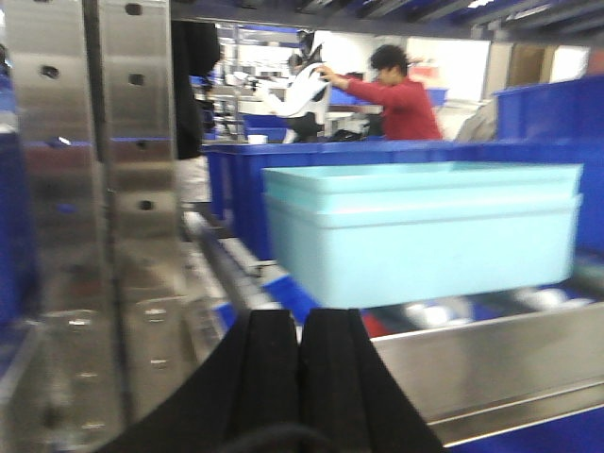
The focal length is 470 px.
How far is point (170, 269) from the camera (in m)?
0.402
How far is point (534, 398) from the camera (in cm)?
40.7
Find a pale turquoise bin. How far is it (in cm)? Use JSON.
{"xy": [391, 233], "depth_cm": 43.1}
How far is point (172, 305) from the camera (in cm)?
41.2
